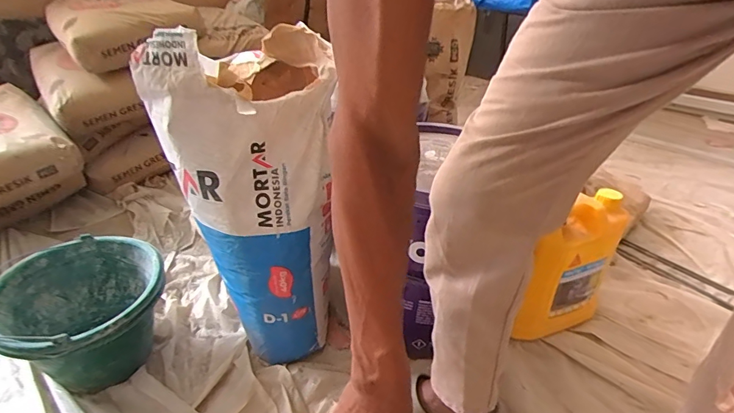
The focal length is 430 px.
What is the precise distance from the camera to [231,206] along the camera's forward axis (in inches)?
25.24

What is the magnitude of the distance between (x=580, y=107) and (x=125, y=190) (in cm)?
123.3

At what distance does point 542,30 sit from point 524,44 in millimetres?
21

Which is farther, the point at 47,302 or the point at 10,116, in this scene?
the point at 10,116

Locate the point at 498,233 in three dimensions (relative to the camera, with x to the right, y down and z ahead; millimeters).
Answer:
(135, 29, 453)

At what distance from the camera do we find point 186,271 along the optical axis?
98.2 cm

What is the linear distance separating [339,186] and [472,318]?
10.91 inches

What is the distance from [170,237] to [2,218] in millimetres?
409

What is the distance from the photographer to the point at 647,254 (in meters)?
1.134

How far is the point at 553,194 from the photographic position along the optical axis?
439 mm

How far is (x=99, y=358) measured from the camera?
0.630 m

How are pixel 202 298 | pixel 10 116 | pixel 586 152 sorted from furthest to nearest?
pixel 10 116
pixel 202 298
pixel 586 152

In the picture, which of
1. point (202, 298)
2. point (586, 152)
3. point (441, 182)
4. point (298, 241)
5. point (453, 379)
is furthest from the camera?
point (202, 298)

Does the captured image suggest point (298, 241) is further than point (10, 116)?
No

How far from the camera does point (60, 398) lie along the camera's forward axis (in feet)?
2.197

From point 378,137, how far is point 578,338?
789 mm

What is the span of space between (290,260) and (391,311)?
33.7 cm

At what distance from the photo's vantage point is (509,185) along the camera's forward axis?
1.395ft

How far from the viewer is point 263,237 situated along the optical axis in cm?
66.2

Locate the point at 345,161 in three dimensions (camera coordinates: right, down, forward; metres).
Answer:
(-0.016, -0.034, 0.327)

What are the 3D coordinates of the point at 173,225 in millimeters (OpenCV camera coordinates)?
(-533, 52, 1148)

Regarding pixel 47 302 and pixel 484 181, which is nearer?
pixel 484 181

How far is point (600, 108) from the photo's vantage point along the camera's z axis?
387mm
